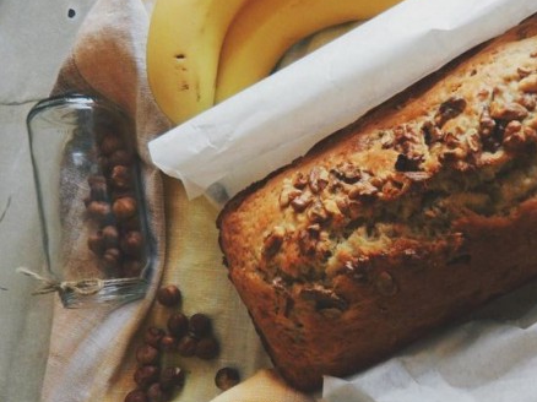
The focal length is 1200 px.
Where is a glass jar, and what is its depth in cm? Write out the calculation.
Pixel: (90, 202)
Opposite edges: (72, 94), (104, 300)
Size in the image = sqrt((104 - 72)**2 + (300 - 94)**2) = 208 px
Real size ~ 11.4 cm
Depth = focal length * real size / size in the image = 1200 * 11.4 / 208 = 65.8 cm
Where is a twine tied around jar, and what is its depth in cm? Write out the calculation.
Pixel: (87, 288)
Opposite edges: (16, 271), (142, 292)
Size in the image = sqrt((142 - 16)**2 + (292 - 271)**2) = 128 px
Real size ~ 6.9 cm
Depth = focal length * real size / size in the image = 1200 * 6.9 / 128 = 64.7 cm
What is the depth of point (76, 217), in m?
0.656
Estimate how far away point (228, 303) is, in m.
0.664
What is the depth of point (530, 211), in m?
0.565
